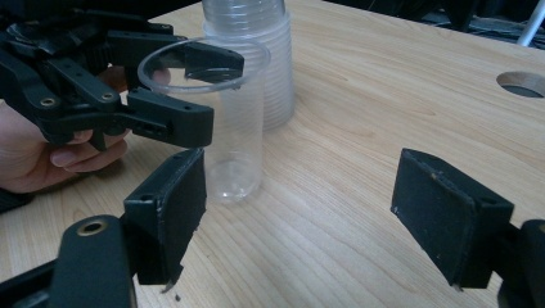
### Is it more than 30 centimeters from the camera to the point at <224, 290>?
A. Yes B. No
B

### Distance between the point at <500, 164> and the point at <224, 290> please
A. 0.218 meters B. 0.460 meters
A

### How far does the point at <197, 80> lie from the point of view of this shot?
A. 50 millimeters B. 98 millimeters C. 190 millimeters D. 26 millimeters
C

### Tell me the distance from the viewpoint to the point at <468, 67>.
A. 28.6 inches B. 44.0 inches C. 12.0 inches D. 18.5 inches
C

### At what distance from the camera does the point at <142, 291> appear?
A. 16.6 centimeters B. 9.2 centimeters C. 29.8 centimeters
A

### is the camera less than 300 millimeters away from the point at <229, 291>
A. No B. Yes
B

